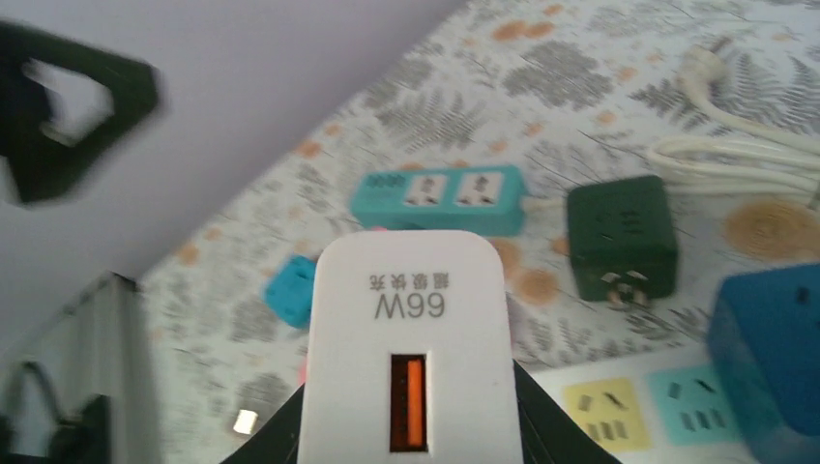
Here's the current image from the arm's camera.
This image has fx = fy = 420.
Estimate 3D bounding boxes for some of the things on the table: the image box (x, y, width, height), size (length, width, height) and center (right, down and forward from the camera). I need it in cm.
1. dark green cube: [567, 176, 112, 126]; [5.4, 5.3, 5.8]; [13.0, 1.0, 25.4] cm

